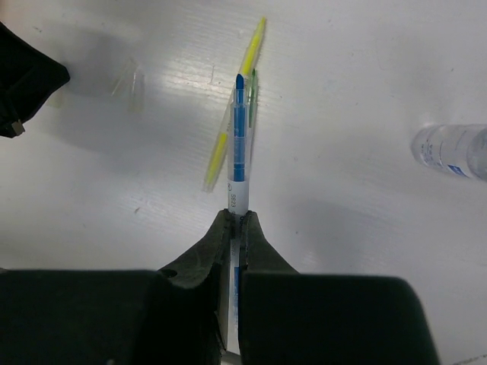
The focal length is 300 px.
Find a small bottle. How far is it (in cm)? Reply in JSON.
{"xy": [449, 148], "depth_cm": 17.7}
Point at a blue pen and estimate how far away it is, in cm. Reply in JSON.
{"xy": [237, 161], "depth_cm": 13.2}
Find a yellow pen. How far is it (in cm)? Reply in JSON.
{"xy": [217, 159], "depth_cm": 25.4}
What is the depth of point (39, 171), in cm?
27.9
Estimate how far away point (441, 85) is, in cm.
22.1
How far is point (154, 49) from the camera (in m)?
0.245
